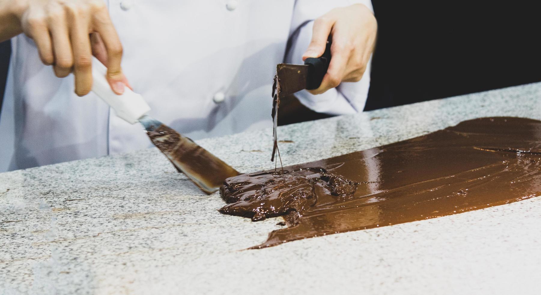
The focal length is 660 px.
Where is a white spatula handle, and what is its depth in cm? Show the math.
Pixel: (117, 102)
Endpoints: (92, 71), (140, 117)
Size in the image = √((140 - 92)² + (117 - 71)²) = 66 px
Actual size ≈ 6.8 cm
Distance from the camera = focal length · actual size / size in the image = 660 · 6.8 / 66 = 68.0 cm
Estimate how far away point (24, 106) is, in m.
0.890
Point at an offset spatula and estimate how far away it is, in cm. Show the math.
Pixel: (164, 135)
Endpoints: (92, 75), (222, 183)
Size in the image = √((222 - 92)² + (183 - 75)²) = 169 px
Actual size ≈ 17.5 cm
Distance from the camera = focal length · actual size / size in the image = 660 · 17.5 / 169 = 68.3 cm
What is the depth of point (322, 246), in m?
0.563
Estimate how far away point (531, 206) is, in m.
0.613
